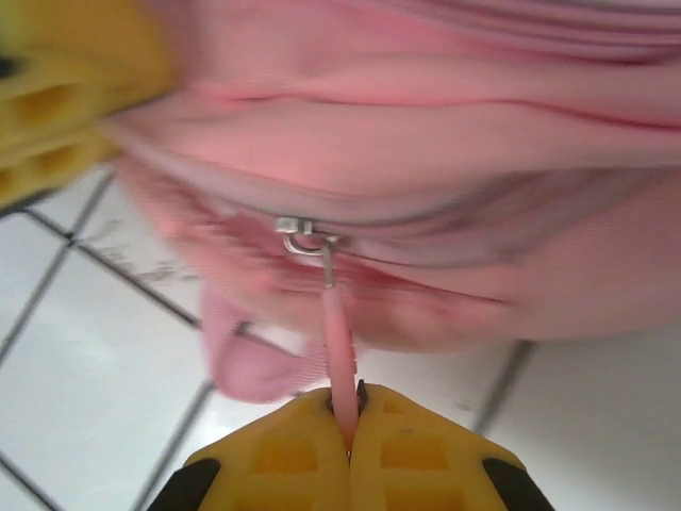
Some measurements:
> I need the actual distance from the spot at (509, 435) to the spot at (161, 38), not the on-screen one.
Looks like 15.9 centimeters.
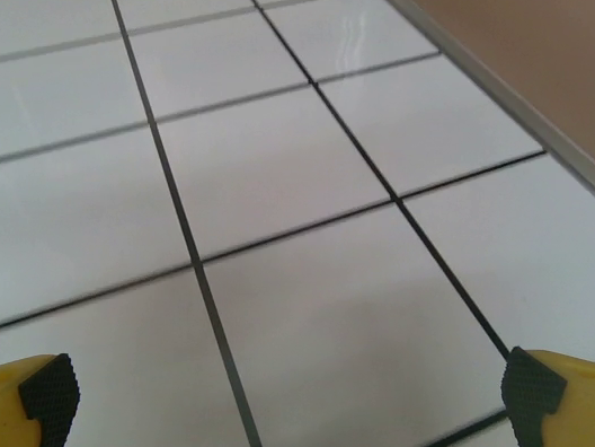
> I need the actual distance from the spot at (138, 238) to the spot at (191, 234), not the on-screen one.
Looks like 2.4 centimeters.
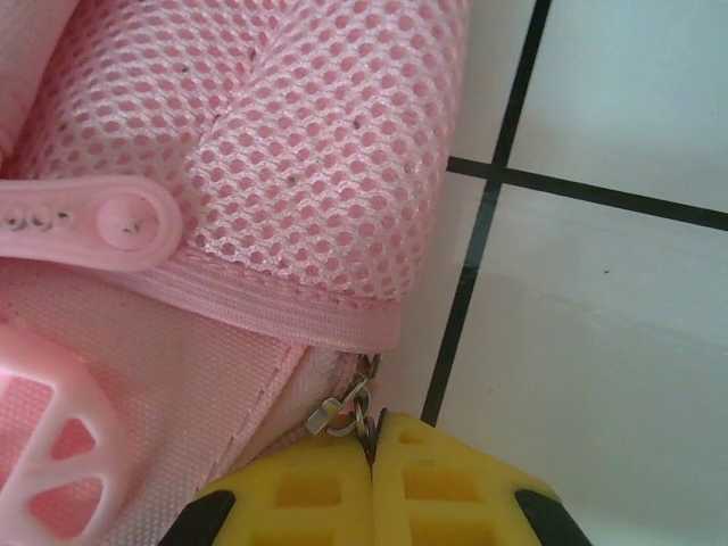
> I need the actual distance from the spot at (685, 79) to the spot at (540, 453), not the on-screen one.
Looks like 9.2 centimeters.
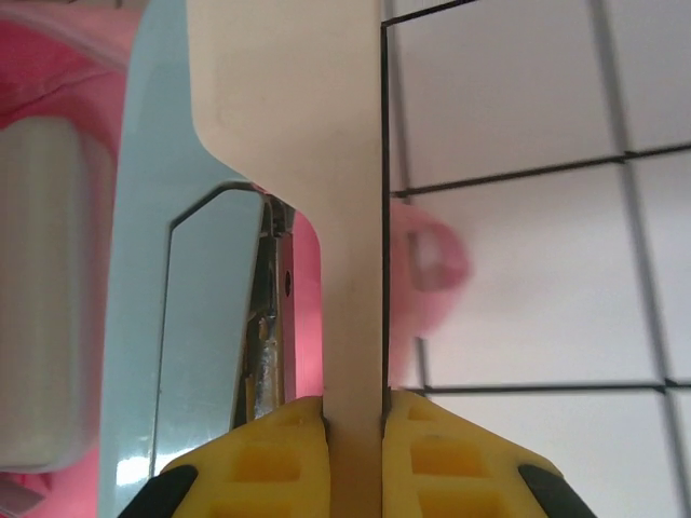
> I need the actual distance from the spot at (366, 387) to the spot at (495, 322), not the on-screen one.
Looks like 14.2 centimeters.
